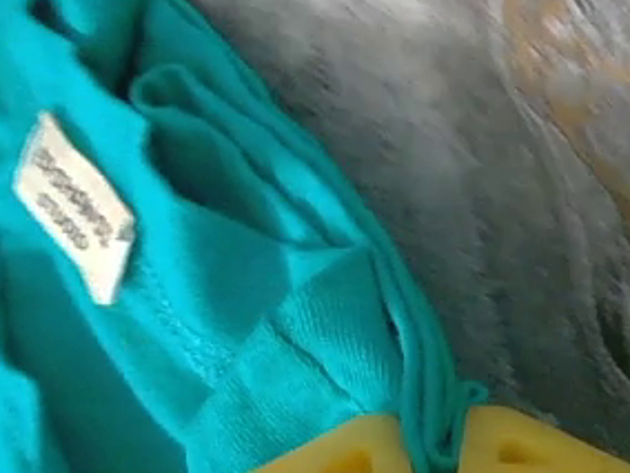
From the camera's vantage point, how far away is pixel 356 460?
0.085 m

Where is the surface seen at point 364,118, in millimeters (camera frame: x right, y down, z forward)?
(8, -19, 139)

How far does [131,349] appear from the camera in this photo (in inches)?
6.56

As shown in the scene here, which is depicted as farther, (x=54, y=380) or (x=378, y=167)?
(x=54, y=380)

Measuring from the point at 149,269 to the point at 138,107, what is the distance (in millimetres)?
28

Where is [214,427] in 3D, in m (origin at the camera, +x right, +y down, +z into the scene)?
(-0.015, 0.029, 0.141)

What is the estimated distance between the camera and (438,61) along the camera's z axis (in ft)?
0.408

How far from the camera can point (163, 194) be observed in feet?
0.485

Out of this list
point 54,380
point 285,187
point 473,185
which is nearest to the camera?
point 473,185

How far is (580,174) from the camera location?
0.362 feet

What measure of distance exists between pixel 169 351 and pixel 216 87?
47mm

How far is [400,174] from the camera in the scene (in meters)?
0.135

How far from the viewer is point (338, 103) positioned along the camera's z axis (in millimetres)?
143

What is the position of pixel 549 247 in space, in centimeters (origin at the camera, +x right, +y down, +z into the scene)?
(3.2, 0.2, 11.7)

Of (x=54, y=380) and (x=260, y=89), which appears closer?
(x=260, y=89)

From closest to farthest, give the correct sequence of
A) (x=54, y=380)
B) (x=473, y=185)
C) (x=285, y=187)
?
1. (x=473, y=185)
2. (x=285, y=187)
3. (x=54, y=380)

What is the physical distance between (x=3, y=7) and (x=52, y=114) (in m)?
0.031

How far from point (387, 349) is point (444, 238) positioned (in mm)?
21

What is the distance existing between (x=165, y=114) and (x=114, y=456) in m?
0.074

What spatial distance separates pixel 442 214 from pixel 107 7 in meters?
0.079

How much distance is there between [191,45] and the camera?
0.525ft

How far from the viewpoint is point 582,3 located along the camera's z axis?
4.09 inches

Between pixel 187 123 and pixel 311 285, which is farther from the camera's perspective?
pixel 187 123
